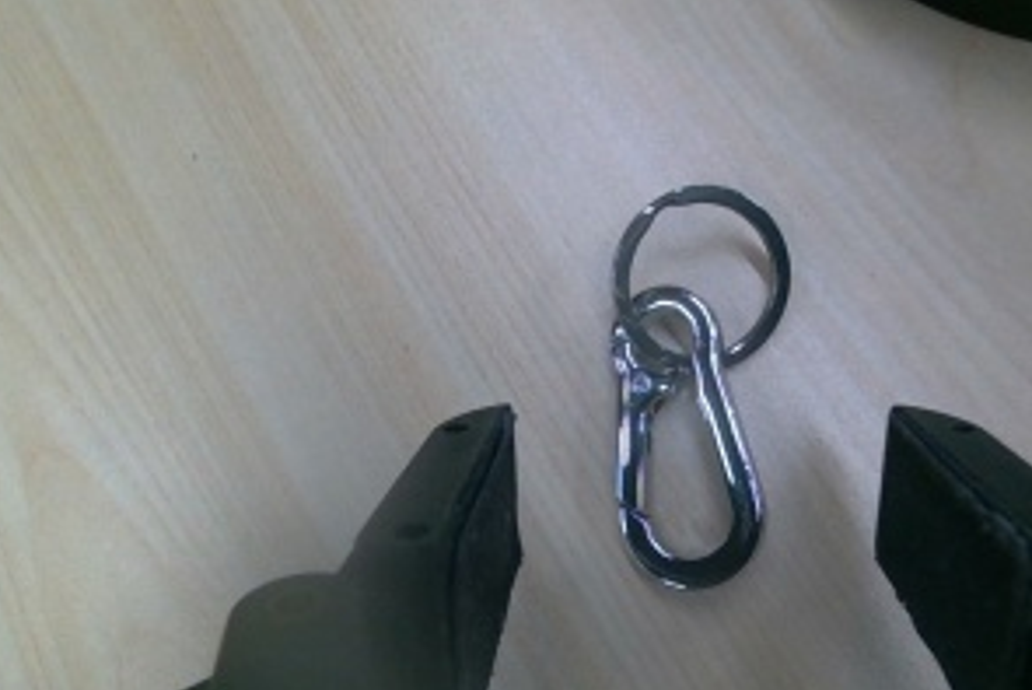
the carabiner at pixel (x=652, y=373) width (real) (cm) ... 2
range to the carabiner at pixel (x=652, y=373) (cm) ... 13
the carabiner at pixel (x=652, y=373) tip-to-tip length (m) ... 0.05
